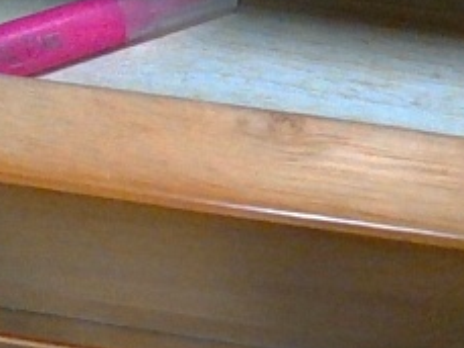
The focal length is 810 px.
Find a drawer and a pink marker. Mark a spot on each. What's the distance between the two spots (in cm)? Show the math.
Drawer: at (410, 253), depth ≈ 7.3 cm
Pink marker: at (37, 43), depth ≈ 21.0 cm
Offset in the image plane ≈ 9.5 cm
Depth offset = 21.0 - 7.3 = 13.7 cm
Straight-line distance = sqrt(offset in the image plane^2 + depth offset^2) = sqrt(9.5^2 + 13.7^2) = 16.7 cm
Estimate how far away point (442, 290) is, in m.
0.08
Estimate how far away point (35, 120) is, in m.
0.08
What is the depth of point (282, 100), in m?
0.21
